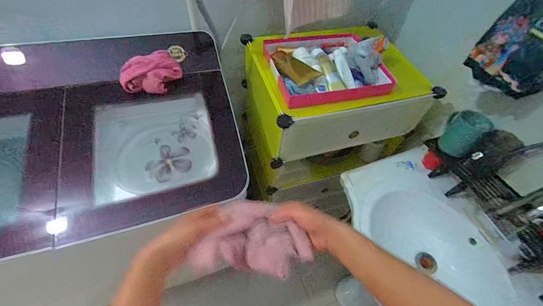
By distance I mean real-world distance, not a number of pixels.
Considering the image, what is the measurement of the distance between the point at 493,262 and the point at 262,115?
2.362ft

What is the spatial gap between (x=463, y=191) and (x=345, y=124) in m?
0.399

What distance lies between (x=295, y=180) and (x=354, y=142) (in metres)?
0.255

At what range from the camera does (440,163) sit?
30.59 inches

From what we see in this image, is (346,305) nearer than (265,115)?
No

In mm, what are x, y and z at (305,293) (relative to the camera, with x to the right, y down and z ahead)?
(138, 566, 1036)

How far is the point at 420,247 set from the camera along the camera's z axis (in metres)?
0.787

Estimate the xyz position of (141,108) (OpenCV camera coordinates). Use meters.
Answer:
(-0.353, -0.120, 0.700)

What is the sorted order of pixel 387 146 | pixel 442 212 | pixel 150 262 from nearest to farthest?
pixel 150 262 < pixel 442 212 < pixel 387 146

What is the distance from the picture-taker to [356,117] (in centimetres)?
88.5

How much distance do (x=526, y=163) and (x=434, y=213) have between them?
281mm

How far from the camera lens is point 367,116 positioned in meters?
0.855

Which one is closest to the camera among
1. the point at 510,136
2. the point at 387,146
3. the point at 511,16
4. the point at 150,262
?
the point at 150,262

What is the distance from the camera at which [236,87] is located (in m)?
0.863

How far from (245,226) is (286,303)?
32.72 inches

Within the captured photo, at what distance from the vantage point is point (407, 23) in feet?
2.861

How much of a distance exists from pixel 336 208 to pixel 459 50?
2.008 feet

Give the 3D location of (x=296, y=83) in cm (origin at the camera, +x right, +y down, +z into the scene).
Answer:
(6.3, -17.1, 63.8)

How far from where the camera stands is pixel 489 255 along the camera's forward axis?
2.162 ft

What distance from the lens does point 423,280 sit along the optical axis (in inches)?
13.82

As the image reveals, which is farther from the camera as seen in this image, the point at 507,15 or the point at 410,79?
the point at 410,79

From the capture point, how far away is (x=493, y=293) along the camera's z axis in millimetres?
669

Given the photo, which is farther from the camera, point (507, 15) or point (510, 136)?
point (510, 136)
